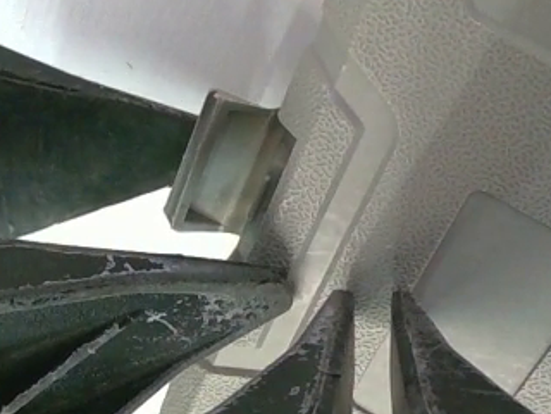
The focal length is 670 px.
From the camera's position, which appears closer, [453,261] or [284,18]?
[453,261]

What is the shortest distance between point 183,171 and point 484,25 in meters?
0.08

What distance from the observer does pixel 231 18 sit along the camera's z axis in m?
0.18

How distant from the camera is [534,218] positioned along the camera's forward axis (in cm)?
12.7

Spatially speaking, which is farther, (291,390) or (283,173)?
(283,173)

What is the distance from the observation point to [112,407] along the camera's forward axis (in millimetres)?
146

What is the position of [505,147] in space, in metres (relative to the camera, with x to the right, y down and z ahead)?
(0.044, -0.011, 0.124)

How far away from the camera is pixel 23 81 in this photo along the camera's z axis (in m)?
0.16

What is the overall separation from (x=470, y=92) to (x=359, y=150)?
2.5 cm

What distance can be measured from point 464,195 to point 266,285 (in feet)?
0.15

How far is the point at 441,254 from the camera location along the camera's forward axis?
0.448ft

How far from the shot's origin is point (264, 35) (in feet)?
0.60

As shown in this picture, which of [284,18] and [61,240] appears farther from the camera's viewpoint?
[61,240]

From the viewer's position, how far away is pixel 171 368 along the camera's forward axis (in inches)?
5.87

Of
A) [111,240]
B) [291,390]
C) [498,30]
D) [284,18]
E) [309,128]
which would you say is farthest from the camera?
[111,240]

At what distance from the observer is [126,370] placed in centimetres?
14.3

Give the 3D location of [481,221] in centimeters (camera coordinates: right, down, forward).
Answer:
(4.1, 0.3, 13.1)

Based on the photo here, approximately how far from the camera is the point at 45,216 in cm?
18.4

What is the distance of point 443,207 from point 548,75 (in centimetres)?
3.3

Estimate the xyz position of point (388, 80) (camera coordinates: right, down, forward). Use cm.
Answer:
(2.2, -2.4, 12.8)

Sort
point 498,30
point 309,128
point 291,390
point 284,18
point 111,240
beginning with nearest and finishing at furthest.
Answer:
point 291,390 < point 498,30 < point 309,128 < point 284,18 < point 111,240

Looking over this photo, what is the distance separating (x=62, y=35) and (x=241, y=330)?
0.355 feet

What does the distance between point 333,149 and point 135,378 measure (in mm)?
64
